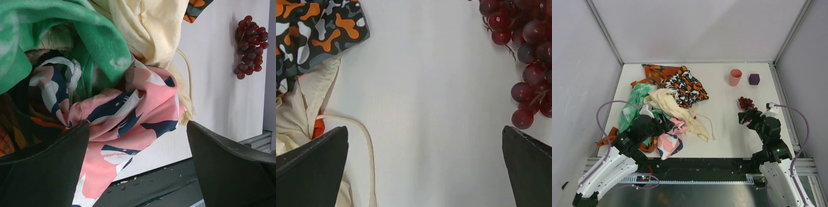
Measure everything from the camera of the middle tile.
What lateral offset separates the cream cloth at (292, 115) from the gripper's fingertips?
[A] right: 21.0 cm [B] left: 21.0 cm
[B]
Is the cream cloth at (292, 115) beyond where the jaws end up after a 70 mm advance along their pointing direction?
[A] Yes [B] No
[A]
